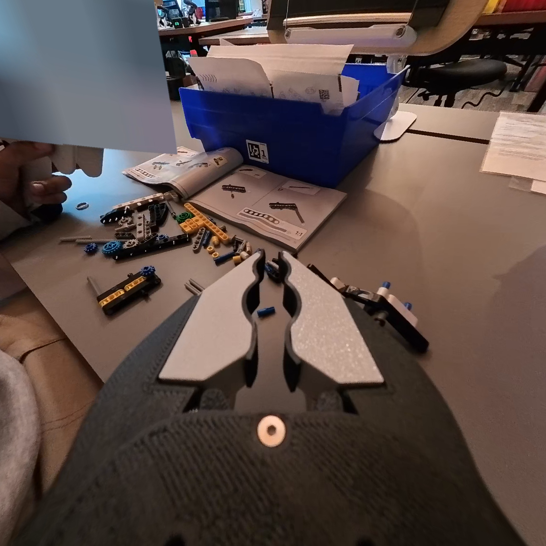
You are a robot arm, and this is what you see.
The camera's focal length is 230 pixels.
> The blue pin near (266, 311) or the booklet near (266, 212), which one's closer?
the blue pin
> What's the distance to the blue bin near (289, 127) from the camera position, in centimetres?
around 29.2 cm
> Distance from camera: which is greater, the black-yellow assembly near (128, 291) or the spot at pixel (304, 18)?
the spot at pixel (304, 18)
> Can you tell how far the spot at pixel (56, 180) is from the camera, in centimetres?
around 30.5 cm
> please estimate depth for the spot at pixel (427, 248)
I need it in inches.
around 9.4 in
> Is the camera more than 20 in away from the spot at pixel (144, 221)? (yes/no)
no
